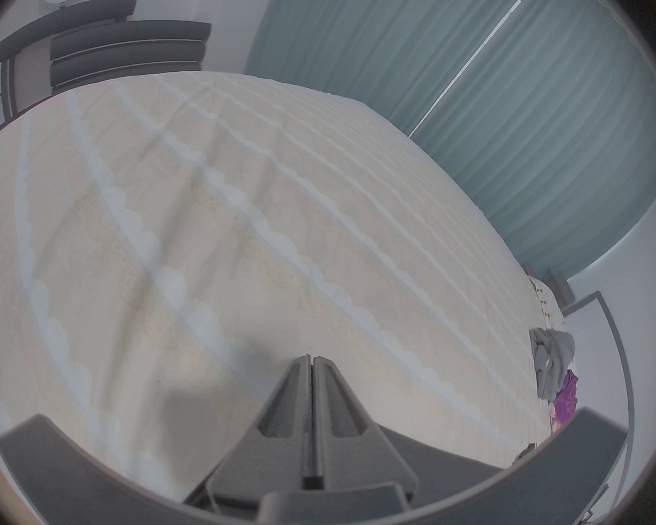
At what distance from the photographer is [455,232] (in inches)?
14.97

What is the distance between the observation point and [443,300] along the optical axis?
0.22 meters

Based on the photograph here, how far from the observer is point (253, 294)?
0.11 m

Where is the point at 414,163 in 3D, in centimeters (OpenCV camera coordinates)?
(26.4, -29.6, 53.4)

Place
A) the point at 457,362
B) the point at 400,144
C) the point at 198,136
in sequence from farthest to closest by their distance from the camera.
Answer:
1. the point at 400,144
2. the point at 457,362
3. the point at 198,136

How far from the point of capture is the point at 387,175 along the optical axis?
33.7 cm

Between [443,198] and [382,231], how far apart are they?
381mm

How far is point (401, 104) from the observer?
105.5 cm

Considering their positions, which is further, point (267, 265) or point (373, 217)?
point (373, 217)

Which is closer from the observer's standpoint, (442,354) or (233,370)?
(233,370)

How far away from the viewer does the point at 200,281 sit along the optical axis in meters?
0.10

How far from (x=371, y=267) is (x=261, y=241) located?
0.10m

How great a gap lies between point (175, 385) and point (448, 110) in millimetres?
1563

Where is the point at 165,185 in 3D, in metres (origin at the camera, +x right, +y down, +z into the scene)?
(-0.122, -0.059, 0.114)

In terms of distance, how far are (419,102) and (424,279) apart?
1390 millimetres

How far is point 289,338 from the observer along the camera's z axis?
0.11 meters

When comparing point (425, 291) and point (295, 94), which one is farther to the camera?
point (295, 94)

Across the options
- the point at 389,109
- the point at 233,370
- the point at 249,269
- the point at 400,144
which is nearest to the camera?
the point at 233,370

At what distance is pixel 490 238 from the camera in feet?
2.04

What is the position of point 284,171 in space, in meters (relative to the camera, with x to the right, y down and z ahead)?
(-0.045, -0.096, 0.193)

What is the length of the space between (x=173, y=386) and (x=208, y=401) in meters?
0.02

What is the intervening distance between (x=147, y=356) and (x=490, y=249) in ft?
2.51

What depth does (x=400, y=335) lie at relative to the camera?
158 millimetres
